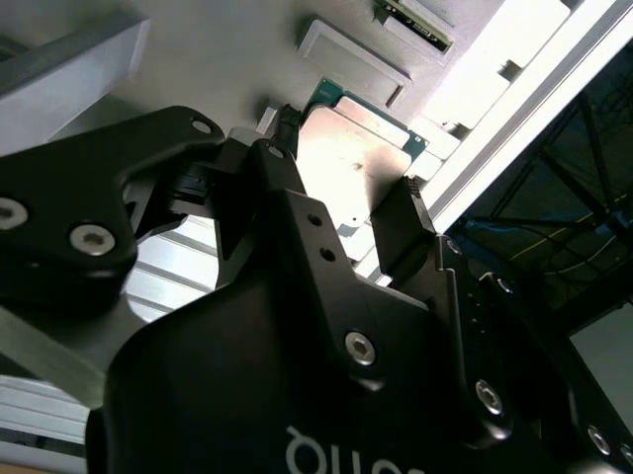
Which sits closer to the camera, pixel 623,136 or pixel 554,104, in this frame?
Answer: pixel 554,104
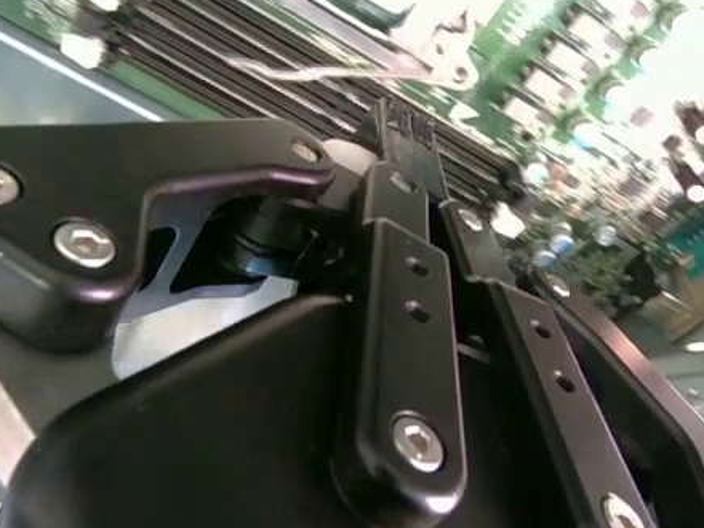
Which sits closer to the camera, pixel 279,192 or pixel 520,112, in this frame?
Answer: pixel 279,192
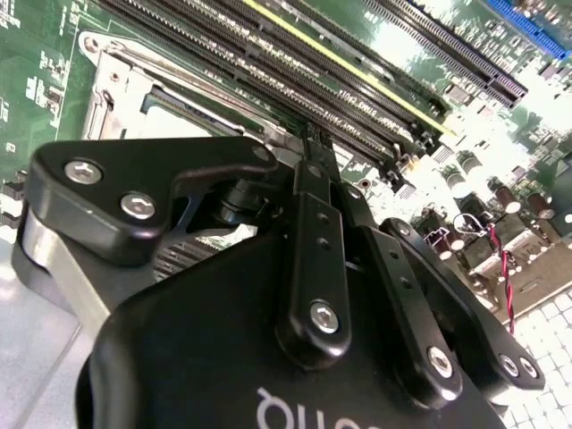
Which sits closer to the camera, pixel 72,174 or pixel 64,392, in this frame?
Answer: pixel 72,174
